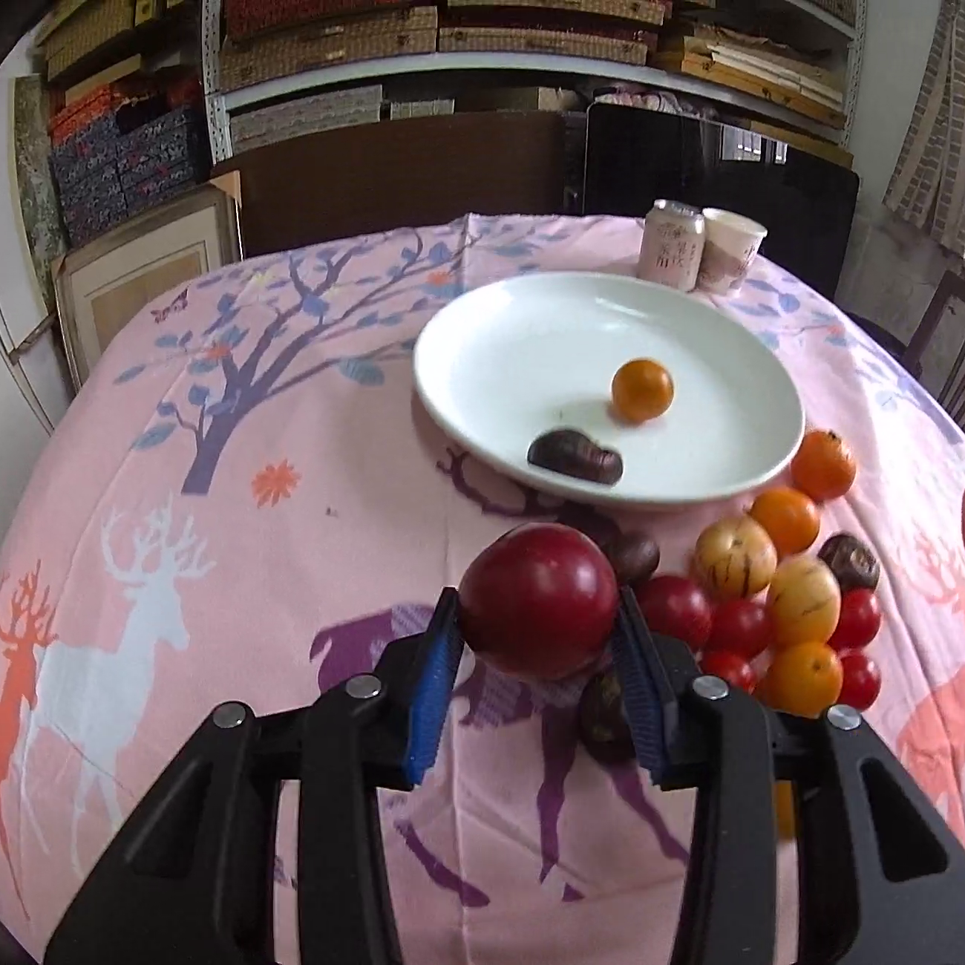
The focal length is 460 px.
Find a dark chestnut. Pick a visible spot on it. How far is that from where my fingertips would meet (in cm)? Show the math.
Where the fingertips would meet: at (534, 608), depth: about 13.1 cm
Dark chestnut: at (563, 450), depth: about 21.8 cm
Forward = object depth - fingertip depth = 21.8 - 13.1 = 8.7 cm
Right of the fingertips: about 1.4 cm
Down from the fingertips: about -5.3 cm
Distance = sqrt(forward^2 + right^2 + down^2) = sqrt(8.7^2 + 1.4^2 + (-5.3)^2) = 10.3 cm
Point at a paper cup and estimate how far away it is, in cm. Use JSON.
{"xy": [733, 236], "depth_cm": 38.4}
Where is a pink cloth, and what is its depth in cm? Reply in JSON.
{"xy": [246, 507], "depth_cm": 22.4}
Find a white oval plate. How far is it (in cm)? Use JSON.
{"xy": [522, 356], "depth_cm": 31.8}
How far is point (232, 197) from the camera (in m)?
0.736
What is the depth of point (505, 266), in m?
0.442
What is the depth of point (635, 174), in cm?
92.7
